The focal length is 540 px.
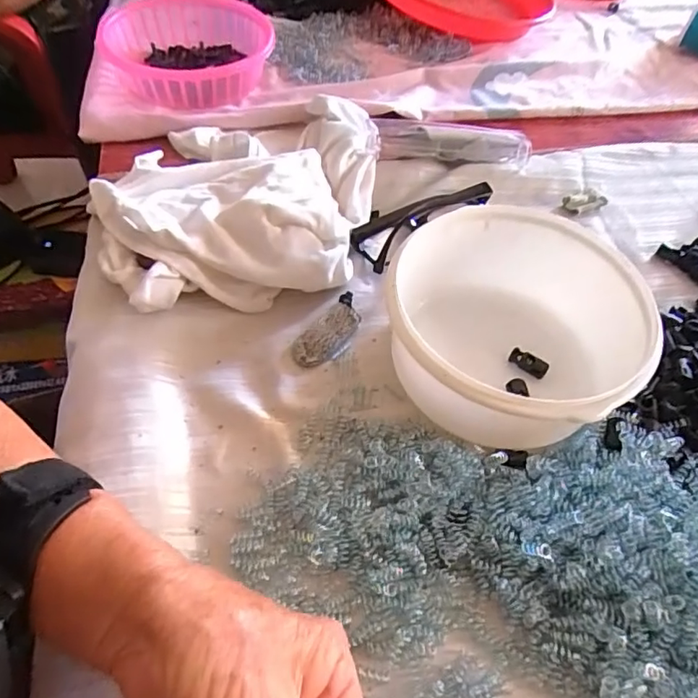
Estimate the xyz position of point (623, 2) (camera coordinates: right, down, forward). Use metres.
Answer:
(0.404, -0.511, 0.796)

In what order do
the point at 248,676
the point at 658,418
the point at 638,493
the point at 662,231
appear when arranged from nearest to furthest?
1. the point at 248,676
2. the point at 638,493
3. the point at 658,418
4. the point at 662,231

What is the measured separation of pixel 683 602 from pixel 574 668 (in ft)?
0.205

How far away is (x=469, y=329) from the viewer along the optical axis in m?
0.397

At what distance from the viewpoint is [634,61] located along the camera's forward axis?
663 millimetres

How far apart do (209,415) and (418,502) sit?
0.142m

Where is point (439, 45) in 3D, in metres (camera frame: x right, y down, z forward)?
(0.109, -0.366, 0.650)

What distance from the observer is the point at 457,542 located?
0.292 m

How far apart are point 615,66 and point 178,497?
692mm

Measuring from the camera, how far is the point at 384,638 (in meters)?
0.274

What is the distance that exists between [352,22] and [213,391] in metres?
0.558

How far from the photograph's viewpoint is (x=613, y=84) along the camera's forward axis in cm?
62.5

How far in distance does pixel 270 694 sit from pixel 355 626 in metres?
0.099

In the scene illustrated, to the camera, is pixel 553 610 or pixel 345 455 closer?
pixel 553 610

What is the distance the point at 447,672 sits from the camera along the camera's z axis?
0.268m

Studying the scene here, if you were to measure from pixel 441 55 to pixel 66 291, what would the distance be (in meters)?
0.586

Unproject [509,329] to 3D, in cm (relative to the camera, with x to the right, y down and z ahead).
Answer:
(11.7, -1.4, 39.4)

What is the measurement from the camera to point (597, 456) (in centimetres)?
32.5

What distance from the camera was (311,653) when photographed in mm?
206

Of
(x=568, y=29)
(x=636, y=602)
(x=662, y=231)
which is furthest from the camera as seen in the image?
(x=568, y=29)

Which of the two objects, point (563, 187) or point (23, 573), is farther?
point (563, 187)

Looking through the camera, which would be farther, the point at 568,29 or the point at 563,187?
the point at 568,29

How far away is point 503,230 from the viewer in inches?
14.64
